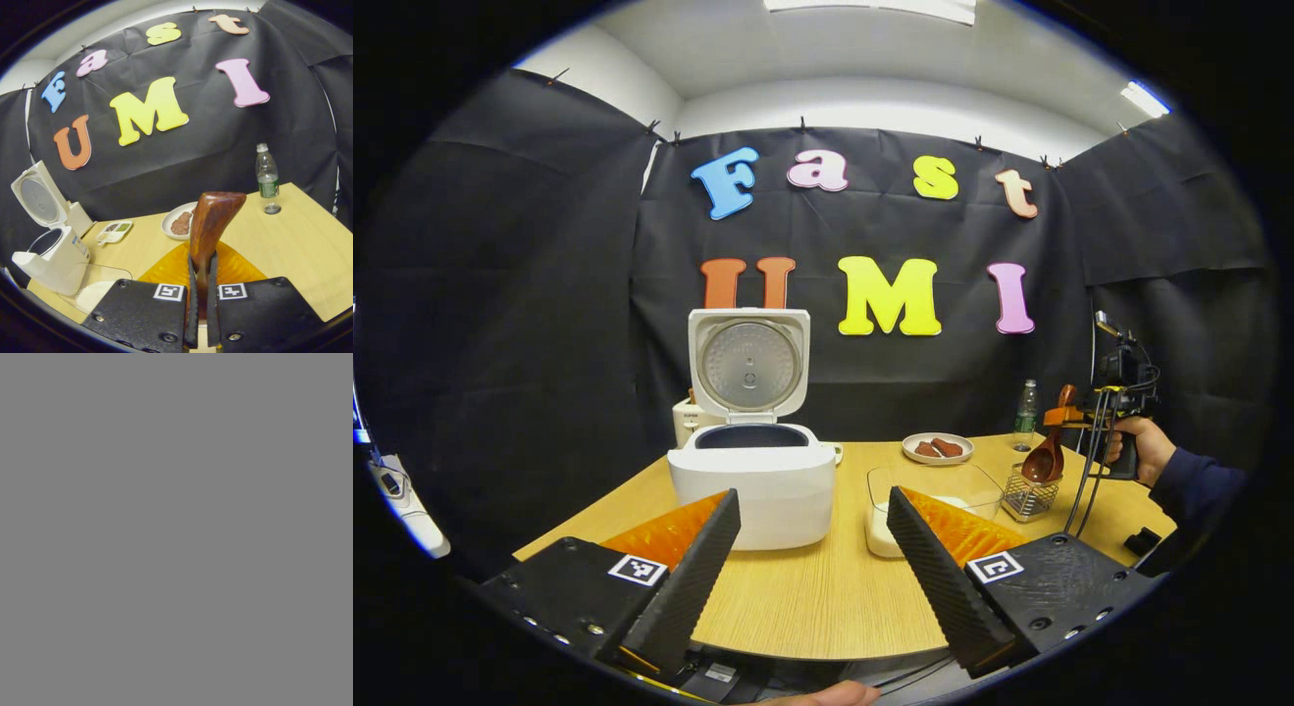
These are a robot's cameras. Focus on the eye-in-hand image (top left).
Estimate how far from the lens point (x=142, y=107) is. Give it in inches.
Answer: Approx. 27.4 inches
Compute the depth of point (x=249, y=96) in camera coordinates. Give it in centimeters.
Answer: Approx. 56.0 centimeters
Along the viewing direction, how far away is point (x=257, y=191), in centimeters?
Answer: Approx. 68.7 centimeters
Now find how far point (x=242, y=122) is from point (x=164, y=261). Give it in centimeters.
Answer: Approx. 67.1 centimeters
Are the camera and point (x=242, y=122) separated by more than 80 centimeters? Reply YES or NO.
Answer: NO
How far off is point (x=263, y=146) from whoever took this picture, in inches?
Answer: Approx. 14.9 inches
